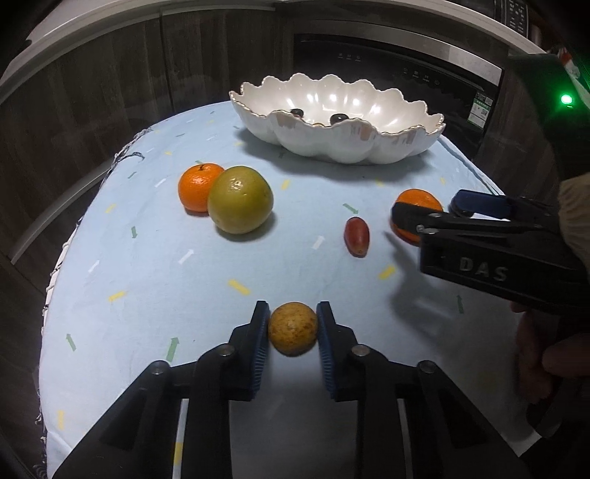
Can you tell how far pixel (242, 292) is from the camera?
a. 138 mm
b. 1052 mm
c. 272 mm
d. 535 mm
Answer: a
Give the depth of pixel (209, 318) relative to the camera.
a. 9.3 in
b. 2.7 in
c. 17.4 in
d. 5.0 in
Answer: d
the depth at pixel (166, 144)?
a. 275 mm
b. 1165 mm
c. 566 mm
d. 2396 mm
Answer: a
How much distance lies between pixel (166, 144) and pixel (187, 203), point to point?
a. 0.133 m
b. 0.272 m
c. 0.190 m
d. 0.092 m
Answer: c
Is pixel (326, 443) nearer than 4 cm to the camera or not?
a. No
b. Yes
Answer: a
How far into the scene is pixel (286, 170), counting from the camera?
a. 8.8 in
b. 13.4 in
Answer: a
